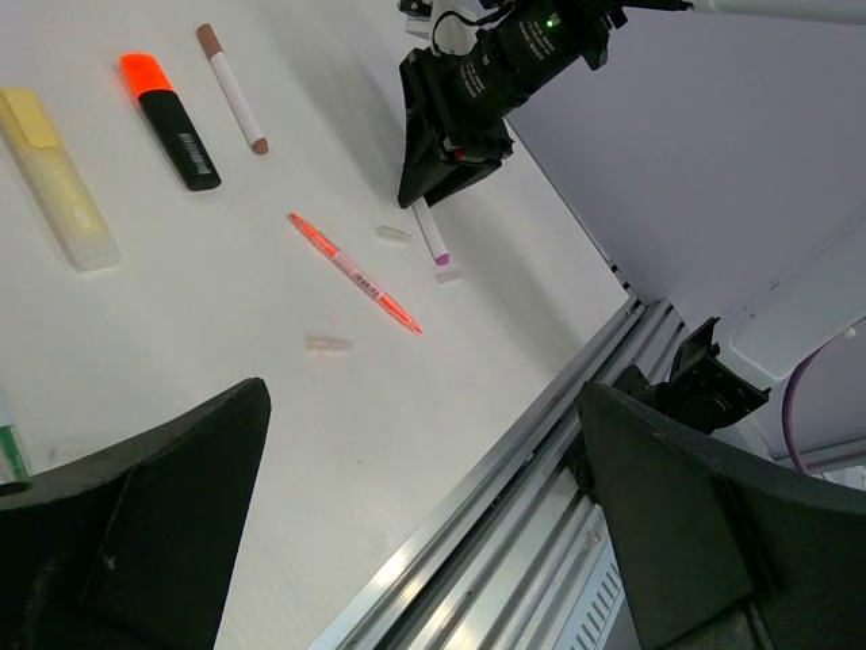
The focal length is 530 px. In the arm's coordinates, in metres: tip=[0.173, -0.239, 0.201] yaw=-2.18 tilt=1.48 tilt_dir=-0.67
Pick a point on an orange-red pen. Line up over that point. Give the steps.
Orange-red pen: pixel (311, 233)
Where the gripper would land: (214, 529)
Error right in the image: about 0.018 m
Error up in the image: about 0.221 m
Image right, in the arm's axes = (cos(yaw), sin(yaw)) = (cos(-2.18), sin(-2.18)) = (-0.572, -0.820)
Image up, in the arm's axes = (-sin(yaw), cos(yaw)) = (0.820, -0.572)
Move = error right * image right + error up * image up = 0.018 * (-0.572, -0.820) + 0.221 * (0.820, -0.572) = (0.171, -0.141) m
Goal = tip + move = (0.173, -0.239) + (0.171, -0.141) = (0.344, -0.380) m
Length of the move = sqrt(0.171^2 + (-0.141)^2) = 0.222 m
Lined up to begin with (within 0.02 m)? 0.222 >= 0.02, so no
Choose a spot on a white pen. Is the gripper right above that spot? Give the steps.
White pen: pixel (253, 134)
Where the gripper would land: (214, 529)
Error right in the image: about -0.045 m, ignoring height (the point only appears right of the landing spot because of the viewpoint)
Error up in the image: about 0.286 m
Image right, in the arm's axes = (cos(yaw), sin(yaw)) = (cos(-2.18), sin(-2.18)) = (-0.572, -0.820)
Image up, in the arm's axes = (-sin(yaw), cos(yaw)) = (0.820, -0.572)
Move = error right * image right + error up * image up = -0.045 * (-0.572, -0.820) + 0.286 * (0.820, -0.572) = (0.260, -0.127) m
Goal = tip + move = (0.173, -0.239) + (0.260, -0.127) = (0.433, -0.366) m
Length of the move = sqrt(0.260^2 + (-0.127)^2) = 0.289 m
Lined up (within 0.02 m)? 0.289 >= 0.02, so no
